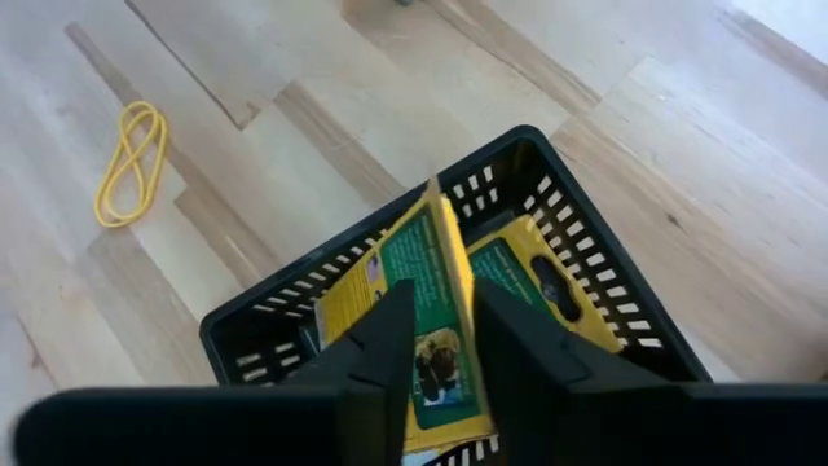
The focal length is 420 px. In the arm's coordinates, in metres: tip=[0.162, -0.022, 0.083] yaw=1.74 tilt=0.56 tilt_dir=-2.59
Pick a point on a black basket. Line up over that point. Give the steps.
Black basket: at (510, 181)
Going straight down, the gripper lands at: (452, 303)
Error right in the picture ≈ 0.016 m
Error up in the picture ≈ 0.050 m
Picture right, in the arm's axes = (cos(yaw), sin(yaw)) = (cos(1.74), sin(1.74)) = (-0.168, 0.986)
Picture up, in the arm's axes = (-sin(yaw), cos(yaw)) = (-0.986, -0.168)
Move = error right · picture right + error up · picture up = 0.016 · (-0.168, 0.986) + 0.050 · (-0.986, -0.168) = (-0.052, 0.007) m
Target = tip + move = (0.162, -0.022) + (-0.052, 0.007) = (0.110, -0.015) m
Length of the move = √((-0.052)² + 0.007²) = 0.052 m
Lined up already (within 0.02 m)? 0.052 ≥ 0.02, so no
